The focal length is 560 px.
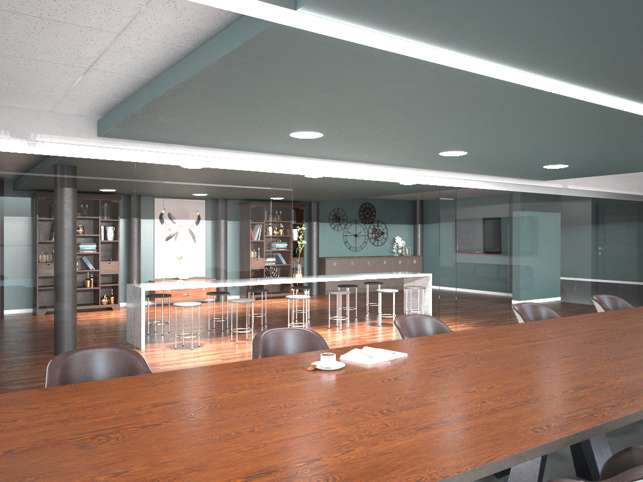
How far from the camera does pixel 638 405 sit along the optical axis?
185 cm

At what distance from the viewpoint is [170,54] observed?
2821 mm

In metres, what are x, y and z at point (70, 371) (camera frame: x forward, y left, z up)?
(2.40, 1.09, -0.57)

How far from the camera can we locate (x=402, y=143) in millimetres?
4529

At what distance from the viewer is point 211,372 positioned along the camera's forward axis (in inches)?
90.4

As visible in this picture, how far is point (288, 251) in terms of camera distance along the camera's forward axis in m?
5.38

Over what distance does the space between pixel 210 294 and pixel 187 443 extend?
3465 mm

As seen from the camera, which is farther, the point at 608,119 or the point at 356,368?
the point at 608,119

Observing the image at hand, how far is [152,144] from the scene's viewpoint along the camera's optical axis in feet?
14.8

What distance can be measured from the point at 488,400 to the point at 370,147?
10.2ft

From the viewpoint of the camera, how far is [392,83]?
2765 millimetres

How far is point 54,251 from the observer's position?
4201mm

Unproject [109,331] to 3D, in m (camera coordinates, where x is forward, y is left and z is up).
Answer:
(4.43, 1.69, -0.72)

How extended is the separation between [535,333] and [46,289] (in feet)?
11.3

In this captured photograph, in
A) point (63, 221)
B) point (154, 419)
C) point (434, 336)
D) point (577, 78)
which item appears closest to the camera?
point (154, 419)

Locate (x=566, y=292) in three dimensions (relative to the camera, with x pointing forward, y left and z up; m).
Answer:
(8.00, -3.52, -0.74)

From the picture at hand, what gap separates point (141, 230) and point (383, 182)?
405 cm

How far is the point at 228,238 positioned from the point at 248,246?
0.68 feet

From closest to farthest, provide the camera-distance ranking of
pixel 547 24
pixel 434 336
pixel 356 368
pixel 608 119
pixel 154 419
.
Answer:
pixel 154 419 < pixel 547 24 < pixel 356 368 < pixel 434 336 < pixel 608 119

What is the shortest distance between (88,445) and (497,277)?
6.33m

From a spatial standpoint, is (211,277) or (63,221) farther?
(211,277)

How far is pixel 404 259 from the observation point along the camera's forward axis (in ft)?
44.5

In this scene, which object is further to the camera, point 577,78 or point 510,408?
point 577,78
